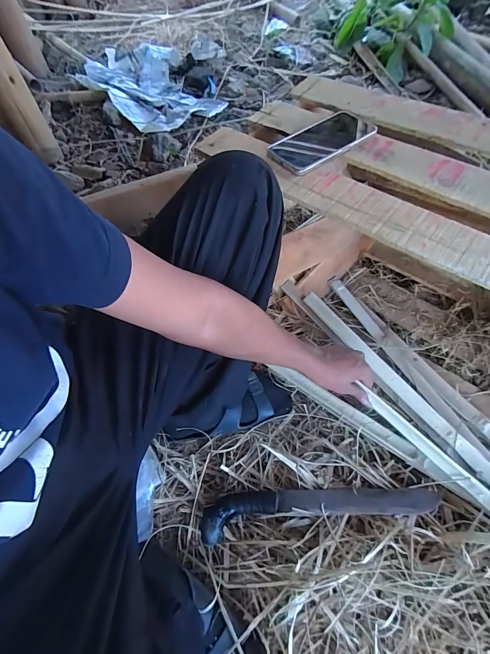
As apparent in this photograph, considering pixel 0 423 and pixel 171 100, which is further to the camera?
pixel 171 100

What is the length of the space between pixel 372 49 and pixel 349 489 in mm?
1440

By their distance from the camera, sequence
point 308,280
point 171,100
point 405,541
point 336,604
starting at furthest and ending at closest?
1. point 171,100
2. point 308,280
3. point 405,541
4. point 336,604

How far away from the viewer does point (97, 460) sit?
0.341 meters

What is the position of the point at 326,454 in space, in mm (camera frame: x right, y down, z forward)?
(144, 224, 572)

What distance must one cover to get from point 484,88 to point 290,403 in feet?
3.750

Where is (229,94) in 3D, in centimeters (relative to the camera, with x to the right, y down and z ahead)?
(-5.2, -77.9, 109.3)

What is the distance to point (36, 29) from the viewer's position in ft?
3.852

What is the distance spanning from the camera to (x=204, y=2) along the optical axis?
1.323 m

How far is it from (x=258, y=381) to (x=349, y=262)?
0.334m

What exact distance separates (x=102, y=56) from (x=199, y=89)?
1.370 ft

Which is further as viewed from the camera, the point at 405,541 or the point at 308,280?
the point at 308,280

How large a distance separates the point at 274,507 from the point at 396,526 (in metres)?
0.185

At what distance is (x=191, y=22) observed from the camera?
1277 mm

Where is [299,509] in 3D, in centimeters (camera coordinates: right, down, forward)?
(8.8, 29.2, 52.2)

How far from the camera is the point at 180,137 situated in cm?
98.0

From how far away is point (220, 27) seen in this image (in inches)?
50.80

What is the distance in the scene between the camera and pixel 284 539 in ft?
1.671

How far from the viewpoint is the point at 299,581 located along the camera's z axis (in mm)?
449

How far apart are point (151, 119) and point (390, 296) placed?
2.989ft

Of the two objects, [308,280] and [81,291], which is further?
[308,280]

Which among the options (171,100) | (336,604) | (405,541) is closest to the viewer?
(336,604)

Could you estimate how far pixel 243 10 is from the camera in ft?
4.318
